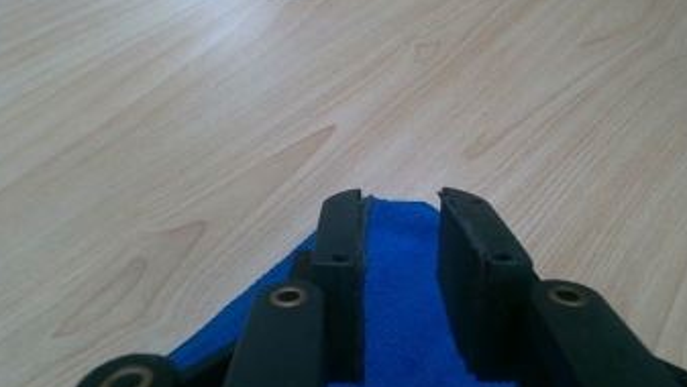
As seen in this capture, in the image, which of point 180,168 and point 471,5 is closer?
point 180,168

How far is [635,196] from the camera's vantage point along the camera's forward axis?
0.667 feet

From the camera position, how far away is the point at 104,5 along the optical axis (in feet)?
0.756

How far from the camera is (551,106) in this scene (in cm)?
22.6

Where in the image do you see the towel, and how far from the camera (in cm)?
(414, 363), 15.4 cm

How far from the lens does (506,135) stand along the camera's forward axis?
21.4 cm

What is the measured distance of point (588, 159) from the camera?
0.212 meters

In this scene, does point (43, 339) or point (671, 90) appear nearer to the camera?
point (43, 339)

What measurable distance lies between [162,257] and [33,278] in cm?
4.3

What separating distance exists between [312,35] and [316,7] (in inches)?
0.91

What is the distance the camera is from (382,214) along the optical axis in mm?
182

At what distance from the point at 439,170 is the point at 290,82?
8.3cm

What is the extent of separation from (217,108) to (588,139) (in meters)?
0.181

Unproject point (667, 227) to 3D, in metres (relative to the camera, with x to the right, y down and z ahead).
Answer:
(0.149, 0.015, 0.196)

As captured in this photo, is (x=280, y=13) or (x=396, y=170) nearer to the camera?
(x=396, y=170)

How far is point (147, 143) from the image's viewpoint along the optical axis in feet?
0.628

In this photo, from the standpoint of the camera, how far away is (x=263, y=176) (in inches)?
7.45

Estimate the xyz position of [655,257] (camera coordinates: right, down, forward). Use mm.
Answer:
(137, 28, 188)
